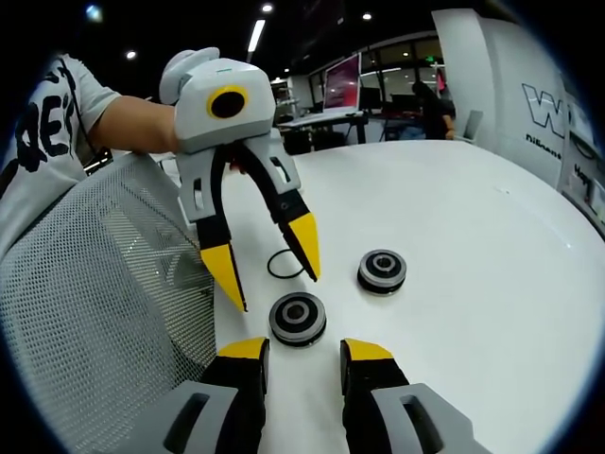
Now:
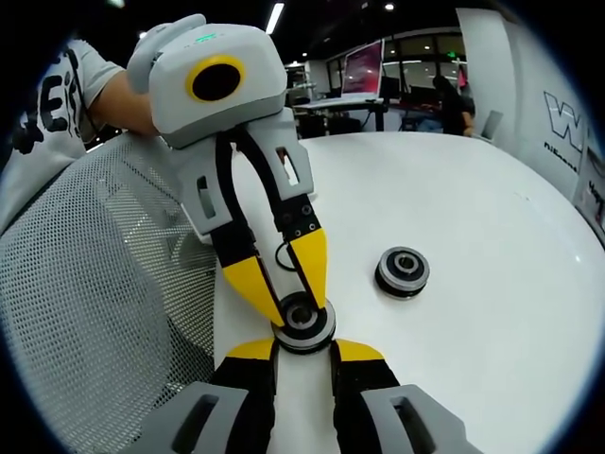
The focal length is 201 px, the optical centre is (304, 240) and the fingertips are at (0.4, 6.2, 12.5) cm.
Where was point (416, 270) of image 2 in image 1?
[393, 268]
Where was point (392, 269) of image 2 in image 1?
[372, 269]
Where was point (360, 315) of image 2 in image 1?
[346, 311]
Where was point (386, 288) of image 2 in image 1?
[367, 287]
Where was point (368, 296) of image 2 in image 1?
[351, 294]
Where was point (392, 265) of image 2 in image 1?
[371, 266]
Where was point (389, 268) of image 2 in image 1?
[369, 268]
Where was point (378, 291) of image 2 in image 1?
[360, 289]
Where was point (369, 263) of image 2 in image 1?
[351, 264]
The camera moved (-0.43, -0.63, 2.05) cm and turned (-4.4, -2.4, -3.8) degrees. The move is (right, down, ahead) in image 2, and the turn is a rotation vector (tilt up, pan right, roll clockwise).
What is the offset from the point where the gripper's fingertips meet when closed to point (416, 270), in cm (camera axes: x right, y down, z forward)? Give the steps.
Match in image 1: (393, 268)
Lens distortion: too large to triangulate
Depth: about 13.3 cm
Right of the camera: about 8.4 cm
Down from the camera: about 2.3 cm
Offset = (right, down, depth) - fingertips = (8.4, 2.3, 13.3) - (0.4, 6.2, 12.5) = (8.0, -3.9, 0.8) cm
Between the fingers? no
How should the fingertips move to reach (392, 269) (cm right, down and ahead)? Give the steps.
Match in image 1: (372, 269)
Lens distortion: too large to triangulate
Depth: about 13.9 cm
Right of the camera: about 6.6 cm
Down from the camera: about 2.1 cm
Offset = (right, down, depth) - fingertips = (6.6, 2.1, 13.9) - (0.4, 6.2, 12.5) = (6.2, -4.1, 1.4) cm
Between the fingers? no
